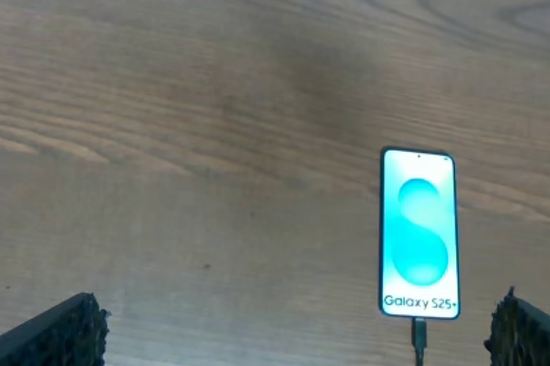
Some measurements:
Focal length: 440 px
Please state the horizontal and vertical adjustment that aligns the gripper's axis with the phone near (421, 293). 10.8 centimeters to the right; 20.8 centimeters down.
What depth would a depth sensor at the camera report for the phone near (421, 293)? 39.9 centimeters.
